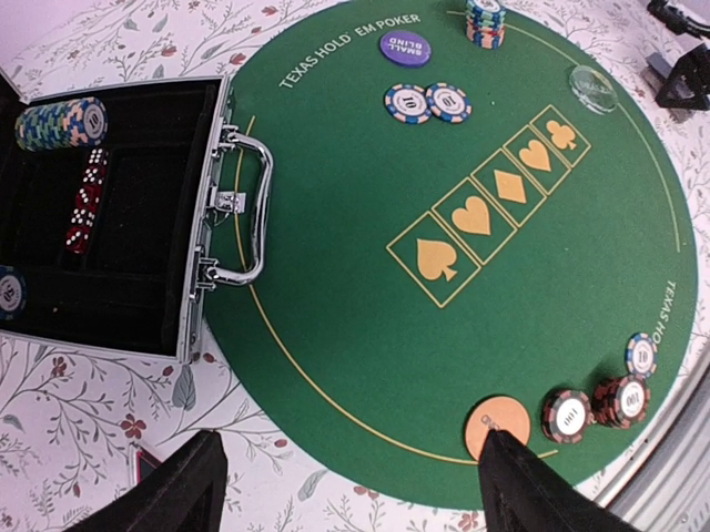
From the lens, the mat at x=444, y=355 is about two hundred thirty-eight millimetres away.
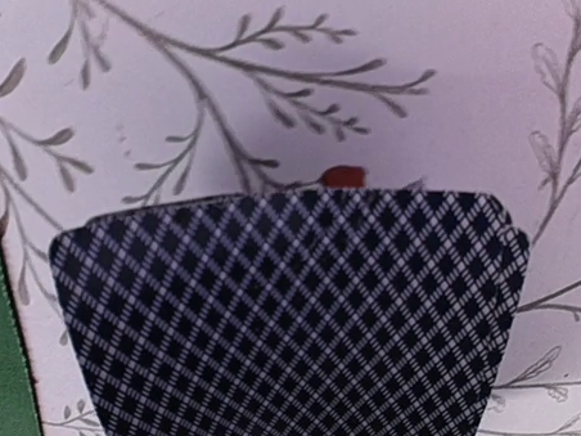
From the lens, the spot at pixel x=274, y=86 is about seventy-seven millimetres away.
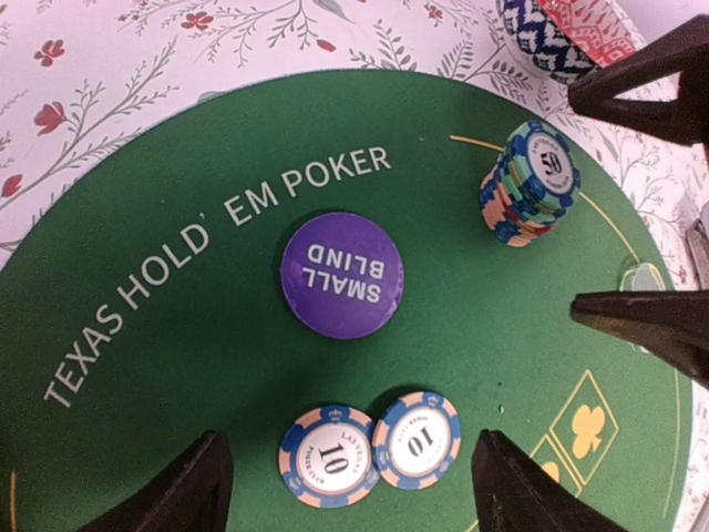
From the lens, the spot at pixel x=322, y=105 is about one hundred fifty-two millimetres away.
